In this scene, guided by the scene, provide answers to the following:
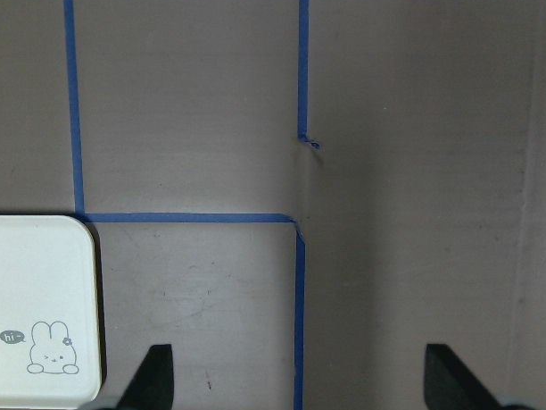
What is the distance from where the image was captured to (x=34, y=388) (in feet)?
1.560

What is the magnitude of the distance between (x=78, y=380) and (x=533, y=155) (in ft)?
1.840

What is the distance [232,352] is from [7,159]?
0.324m

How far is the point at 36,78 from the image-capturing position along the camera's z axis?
1.411ft

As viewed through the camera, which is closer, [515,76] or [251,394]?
[515,76]

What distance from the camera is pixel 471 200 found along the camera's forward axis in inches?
17.53

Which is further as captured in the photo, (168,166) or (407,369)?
(407,369)

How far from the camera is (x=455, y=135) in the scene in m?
0.436

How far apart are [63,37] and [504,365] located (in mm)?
598

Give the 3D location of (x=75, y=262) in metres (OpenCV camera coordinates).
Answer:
(-0.218, 0.063, 0.455)

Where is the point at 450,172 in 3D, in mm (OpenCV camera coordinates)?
(188, -34, 441)

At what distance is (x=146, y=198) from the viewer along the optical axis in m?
0.447

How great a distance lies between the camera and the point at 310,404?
0.478 meters

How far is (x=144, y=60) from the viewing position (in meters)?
0.427

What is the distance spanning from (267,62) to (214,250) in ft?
0.681

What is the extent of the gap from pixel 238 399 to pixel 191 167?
0.271 metres

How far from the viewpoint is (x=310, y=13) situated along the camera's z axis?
1.378 feet

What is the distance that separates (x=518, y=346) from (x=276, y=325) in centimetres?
27.5

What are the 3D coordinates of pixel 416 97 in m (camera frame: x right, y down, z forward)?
(0.149, -0.111, 0.431)

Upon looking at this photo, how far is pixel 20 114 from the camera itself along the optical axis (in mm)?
436

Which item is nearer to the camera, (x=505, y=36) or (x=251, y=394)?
(x=505, y=36)
